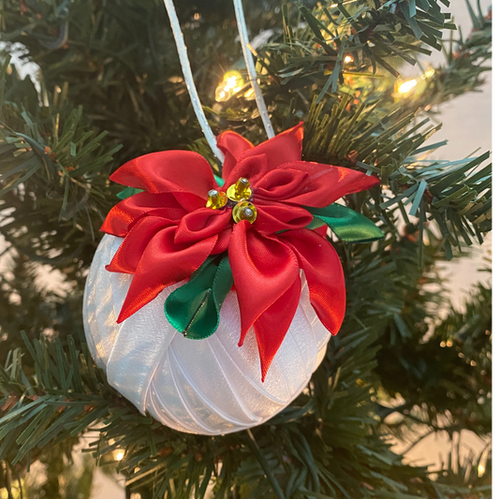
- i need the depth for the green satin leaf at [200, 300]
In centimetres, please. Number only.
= 19.2
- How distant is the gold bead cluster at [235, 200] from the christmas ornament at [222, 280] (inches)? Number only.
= 1.0
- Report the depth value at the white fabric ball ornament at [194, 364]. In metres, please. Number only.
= 0.198
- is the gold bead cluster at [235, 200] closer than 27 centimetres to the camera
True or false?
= True.
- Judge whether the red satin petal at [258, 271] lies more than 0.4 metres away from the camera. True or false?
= False.
